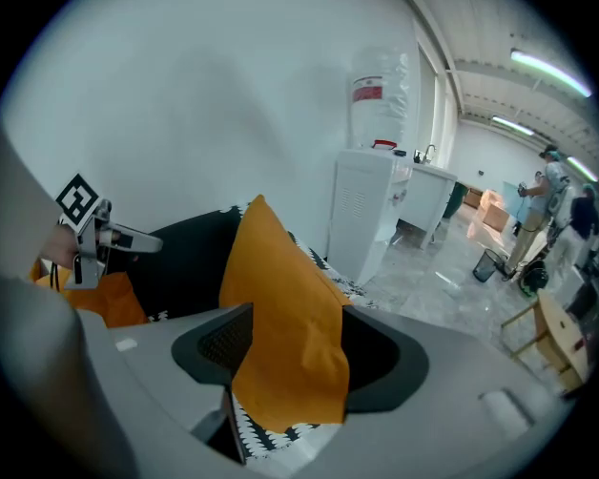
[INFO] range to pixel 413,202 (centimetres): 125
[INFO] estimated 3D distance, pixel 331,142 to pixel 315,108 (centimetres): 17
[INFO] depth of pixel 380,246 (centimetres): 73
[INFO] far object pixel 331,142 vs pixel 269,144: pixel 331,142
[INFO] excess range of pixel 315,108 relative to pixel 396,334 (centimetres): 41
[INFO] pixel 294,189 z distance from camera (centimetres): 61
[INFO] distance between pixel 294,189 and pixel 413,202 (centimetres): 138
